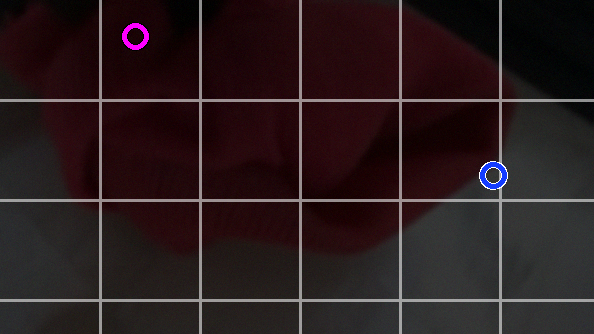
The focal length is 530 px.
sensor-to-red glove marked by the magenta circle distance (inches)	3.1
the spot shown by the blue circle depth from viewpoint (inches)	5.2
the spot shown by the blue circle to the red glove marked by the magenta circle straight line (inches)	3.6
